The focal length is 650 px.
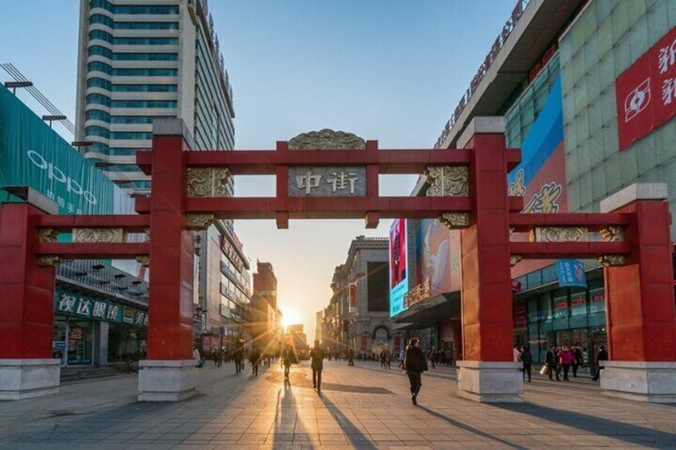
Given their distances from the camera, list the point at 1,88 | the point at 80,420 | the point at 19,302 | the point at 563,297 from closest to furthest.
the point at 80,420
the point at 19,302
the point at 1,88
the point at 563,297

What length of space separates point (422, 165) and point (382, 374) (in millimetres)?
18057

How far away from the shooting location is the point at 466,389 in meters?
17.2

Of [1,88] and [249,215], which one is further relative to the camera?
[1,88]

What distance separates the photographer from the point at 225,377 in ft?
97.6

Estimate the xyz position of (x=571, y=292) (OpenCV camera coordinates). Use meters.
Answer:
(10.91, 3.16, 30.23)

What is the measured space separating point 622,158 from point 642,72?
3146 millimetres

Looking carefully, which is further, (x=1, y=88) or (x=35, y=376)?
(x=1, y=88)

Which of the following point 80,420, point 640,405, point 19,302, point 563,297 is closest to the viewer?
point 80,420

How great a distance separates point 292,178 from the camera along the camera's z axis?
1830cm

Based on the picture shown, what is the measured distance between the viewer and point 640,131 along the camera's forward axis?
2297cm

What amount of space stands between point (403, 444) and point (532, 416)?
4.56 meters

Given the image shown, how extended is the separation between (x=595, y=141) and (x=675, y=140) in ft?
18.4

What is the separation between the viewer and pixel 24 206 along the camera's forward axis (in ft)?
59.6

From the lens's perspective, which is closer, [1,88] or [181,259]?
[181,259]

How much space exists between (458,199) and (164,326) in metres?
8.66

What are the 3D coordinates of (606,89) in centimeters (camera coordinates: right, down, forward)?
(1066, -539, 2577)

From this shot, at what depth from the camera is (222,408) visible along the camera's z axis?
48.0ft

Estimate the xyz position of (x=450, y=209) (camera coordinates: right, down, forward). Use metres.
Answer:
(3.10, -0.42, 17.80)

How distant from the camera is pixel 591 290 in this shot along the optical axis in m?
28.0

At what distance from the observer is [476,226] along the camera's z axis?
17406mm

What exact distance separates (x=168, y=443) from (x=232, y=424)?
221 centimetres

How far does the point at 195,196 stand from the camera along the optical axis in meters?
18.2
